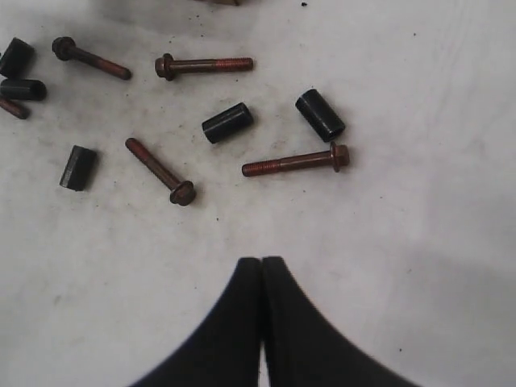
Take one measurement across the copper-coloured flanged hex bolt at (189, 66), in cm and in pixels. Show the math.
Actual span ≈ 7.6 cm
Edge pixels: (155, 66), (253, 66)
Apparent span = 253 − 155 = 98 px
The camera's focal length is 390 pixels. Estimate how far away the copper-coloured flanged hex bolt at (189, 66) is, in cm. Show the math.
Depth = focal length × actual span / apparent span = 390 × 7.6 / 98 = 30.2 cm
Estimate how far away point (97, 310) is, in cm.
30.7
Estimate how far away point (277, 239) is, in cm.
27.4
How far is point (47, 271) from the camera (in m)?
0.325
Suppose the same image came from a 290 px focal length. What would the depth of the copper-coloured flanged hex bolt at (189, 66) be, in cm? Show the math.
Depth = focal length × actual span / apparent span = 290 × 7.6 / 98 = 22.5 cm
